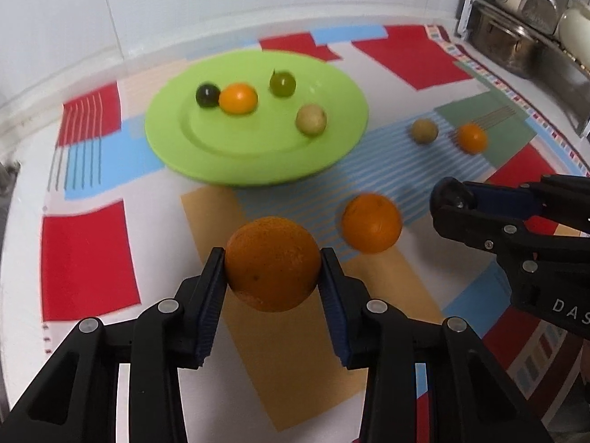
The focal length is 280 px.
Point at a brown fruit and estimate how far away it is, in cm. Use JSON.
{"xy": [271, 255], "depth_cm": 9.4}
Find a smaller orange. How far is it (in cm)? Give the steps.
Location: (238, 97)
Edge pixels: (218, 98), (257, 98)
Span in the image = 257 - 218 = 39 px
Physical span ~ 3.7 cm
Depth = focal length * physical span / span in the image = 280 * 3.7 / 39 = 26.6 cm
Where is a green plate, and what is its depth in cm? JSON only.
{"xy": [258, 148], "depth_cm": 23.5}
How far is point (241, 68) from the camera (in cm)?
31.1
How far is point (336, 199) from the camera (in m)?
0.206
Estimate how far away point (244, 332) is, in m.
0.146
